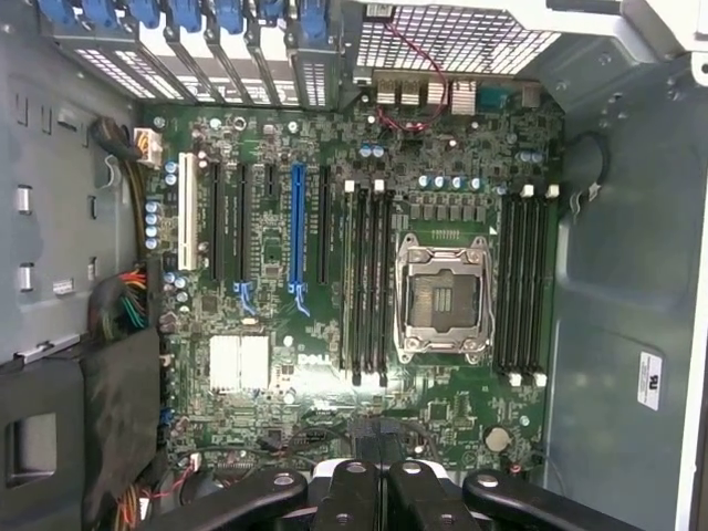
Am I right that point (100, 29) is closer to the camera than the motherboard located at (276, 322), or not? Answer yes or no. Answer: Yes.
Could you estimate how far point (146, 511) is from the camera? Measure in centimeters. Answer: 30 centimeters.
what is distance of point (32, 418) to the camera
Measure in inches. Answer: 8 inches.
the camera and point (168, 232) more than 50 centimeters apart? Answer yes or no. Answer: No.
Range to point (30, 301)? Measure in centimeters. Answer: 22 centimeters.
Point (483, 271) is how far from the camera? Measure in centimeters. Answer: 35 centimeters.
